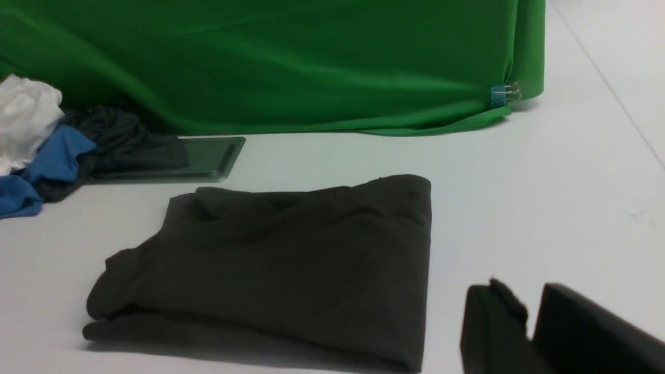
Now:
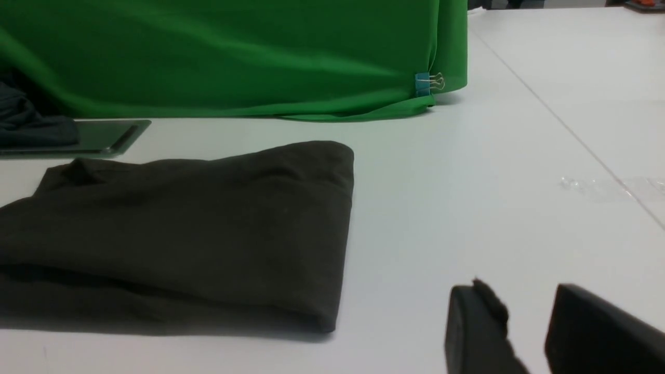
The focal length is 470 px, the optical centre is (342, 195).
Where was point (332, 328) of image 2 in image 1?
[419, 372]
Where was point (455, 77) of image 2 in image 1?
[532, 85]
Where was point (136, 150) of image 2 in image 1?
[237, 172]
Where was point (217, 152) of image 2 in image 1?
[307, 176]
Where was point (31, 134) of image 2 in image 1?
[149, 159]
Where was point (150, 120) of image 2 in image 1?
[244, 137]
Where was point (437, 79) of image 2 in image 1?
[513, 90]
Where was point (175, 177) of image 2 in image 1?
[277, 215]
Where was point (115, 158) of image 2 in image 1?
[221, 182]
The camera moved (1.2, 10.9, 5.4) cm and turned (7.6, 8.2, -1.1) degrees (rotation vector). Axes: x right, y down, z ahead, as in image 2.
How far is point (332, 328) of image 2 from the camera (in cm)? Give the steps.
Match in image 1: (419, 372)
Lens distortion: small
Without the rotation = (419, 372) rotated by (-7.6, -8.2, 1.1) degrees = (349, 445)
Disparity in y = 445 - 328 = 117 px
Pixels from centre = 445 - 195 = 250 px
Depth = (focal length * move down - pixels from centre * move ahead) / disparity = (470 * 10.9 - 250 * 5.4) / 117 = (5123 - 1350) / 117 = 3773 / 117 = 32.2 cm
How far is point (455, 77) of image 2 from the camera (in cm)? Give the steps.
Match in image 1: (532, 85)
Lens distortion: small
Without the rotation = (532, 85) rotated by (-7.6, -8.2, 1.1) degrees = (456, 155)
Disparity in y = 155 - 77 = 78 px
Pixels from centre = 155 - 195 = -40 px
Depth = (focal length * move down - pixels from centre * move ahead) / disparity = (470 * 10.9 - (-40) * 5.4) / 78 = (5123 - (-216)) / 78 = 5339 / 78 = 68.4 cm
